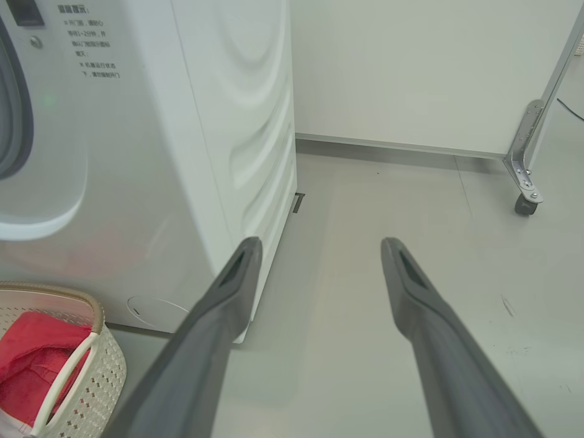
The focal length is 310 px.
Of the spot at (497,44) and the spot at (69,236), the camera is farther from the spot at (497,44).
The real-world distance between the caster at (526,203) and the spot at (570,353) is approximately 38.3 cm.
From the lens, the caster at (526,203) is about 72.4 cm away.
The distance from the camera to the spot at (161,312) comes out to 46.4 cm.
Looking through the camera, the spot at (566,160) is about 96.7 cm away.
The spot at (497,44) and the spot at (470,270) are 51.9 cm apart.
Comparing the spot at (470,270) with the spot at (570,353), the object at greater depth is the spot at (470,270).
